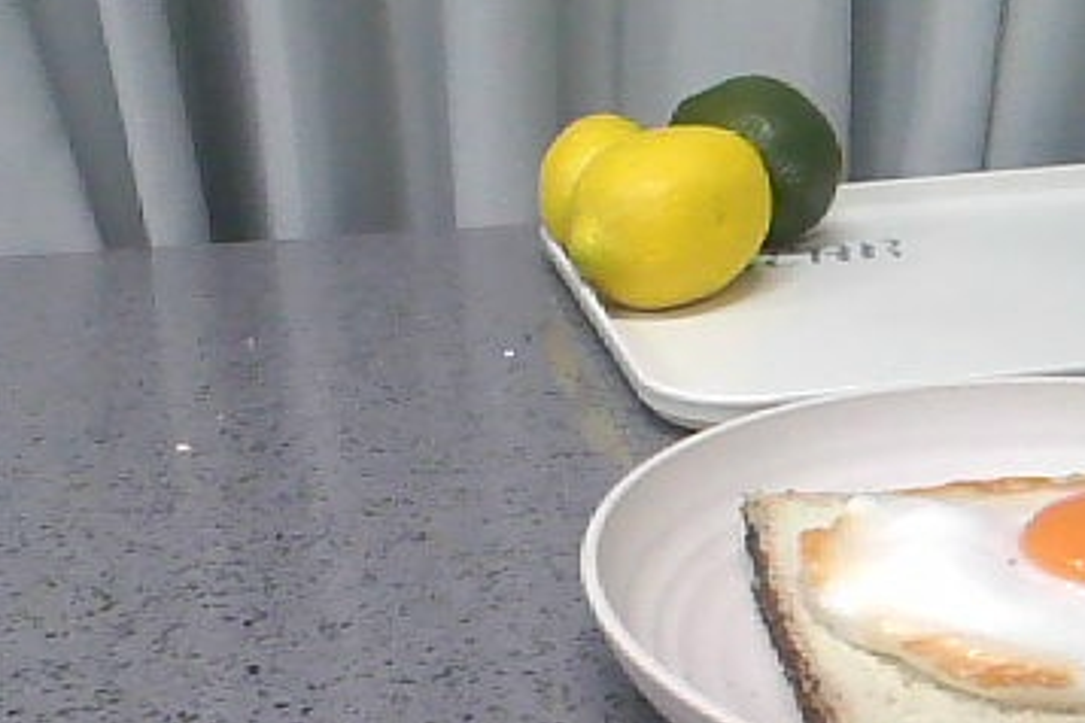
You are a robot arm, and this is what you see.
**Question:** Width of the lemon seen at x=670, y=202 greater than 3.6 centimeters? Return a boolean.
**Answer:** True

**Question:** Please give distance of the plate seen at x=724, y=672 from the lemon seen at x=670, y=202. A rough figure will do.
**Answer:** 26 centimeters.

